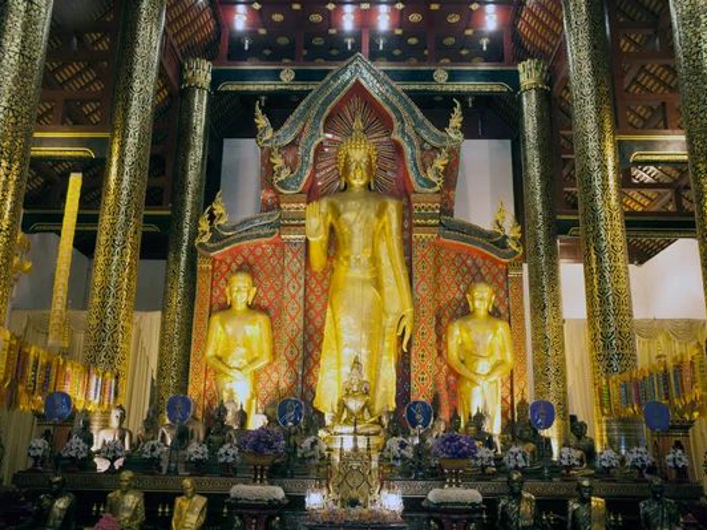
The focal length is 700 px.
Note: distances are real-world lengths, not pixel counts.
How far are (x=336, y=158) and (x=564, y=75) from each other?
172 inches

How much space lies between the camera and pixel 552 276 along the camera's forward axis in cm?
1072

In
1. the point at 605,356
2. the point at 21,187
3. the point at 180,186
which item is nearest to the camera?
the point at 21,187

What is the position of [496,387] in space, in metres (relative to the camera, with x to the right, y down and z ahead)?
(1.92, 1.64, 9.45)

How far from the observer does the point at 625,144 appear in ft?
33.3

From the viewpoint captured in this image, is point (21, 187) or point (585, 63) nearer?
point (21, 187)

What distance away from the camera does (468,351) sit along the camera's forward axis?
9528mm

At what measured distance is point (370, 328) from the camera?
9476 millimetres

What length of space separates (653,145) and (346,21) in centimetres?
658

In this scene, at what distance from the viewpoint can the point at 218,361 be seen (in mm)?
9628

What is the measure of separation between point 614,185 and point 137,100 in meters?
6.14

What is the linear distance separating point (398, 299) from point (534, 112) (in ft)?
14.6

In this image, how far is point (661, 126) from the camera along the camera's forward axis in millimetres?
13255

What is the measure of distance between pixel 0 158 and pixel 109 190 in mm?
3061

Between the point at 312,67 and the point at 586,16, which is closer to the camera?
the point at 586,16

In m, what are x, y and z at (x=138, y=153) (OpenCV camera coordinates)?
(-2.76, -1.43, 9.06)

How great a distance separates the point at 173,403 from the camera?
25.5 ft

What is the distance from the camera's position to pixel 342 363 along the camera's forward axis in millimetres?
9438

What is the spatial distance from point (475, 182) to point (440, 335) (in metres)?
5.67

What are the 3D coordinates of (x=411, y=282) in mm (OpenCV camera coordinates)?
(841, 252, 10248)

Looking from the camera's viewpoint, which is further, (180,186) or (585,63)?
(180,186)

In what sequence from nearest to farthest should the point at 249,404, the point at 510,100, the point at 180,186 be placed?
the point at 249,404 → the point at 180,186 → the point at 510,100

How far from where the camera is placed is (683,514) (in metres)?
6.00
